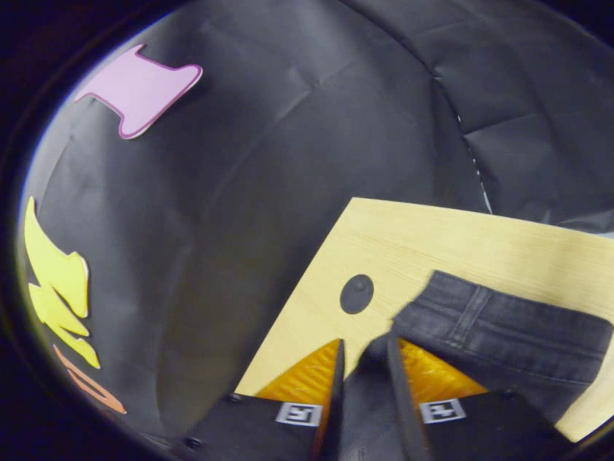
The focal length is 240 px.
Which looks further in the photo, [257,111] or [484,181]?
[484,181]

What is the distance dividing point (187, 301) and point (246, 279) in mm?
116

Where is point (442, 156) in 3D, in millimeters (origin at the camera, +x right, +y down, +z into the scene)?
(304, -204, 451)

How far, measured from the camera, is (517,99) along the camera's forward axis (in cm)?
31.3

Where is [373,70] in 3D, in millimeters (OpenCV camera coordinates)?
(106, -376, 355)

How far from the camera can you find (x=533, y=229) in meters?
0.119

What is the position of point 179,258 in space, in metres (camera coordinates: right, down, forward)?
(-0.205, 0.045, 0.325)

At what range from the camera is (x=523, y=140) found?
39.3cm

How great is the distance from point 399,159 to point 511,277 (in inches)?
14.11

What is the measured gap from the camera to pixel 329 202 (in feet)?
1.370

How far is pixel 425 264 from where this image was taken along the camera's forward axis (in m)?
0.199

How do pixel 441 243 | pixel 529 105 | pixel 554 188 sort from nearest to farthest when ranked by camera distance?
pixel 441 243 → pixel 529 105 → pixel 554 188

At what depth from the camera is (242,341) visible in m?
0.392

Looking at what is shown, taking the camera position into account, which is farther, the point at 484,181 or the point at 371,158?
the point at 484,181

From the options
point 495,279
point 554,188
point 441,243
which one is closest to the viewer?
point 495,279

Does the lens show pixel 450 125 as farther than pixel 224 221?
Yes

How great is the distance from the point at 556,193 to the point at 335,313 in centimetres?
81.3

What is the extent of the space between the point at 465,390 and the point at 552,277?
0.389 feet

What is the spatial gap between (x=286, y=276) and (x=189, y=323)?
0.685ft

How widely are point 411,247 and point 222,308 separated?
1.067 feet

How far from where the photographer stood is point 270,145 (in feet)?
1.174

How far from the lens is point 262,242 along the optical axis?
38.5 centimetres

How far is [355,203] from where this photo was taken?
1.273ft
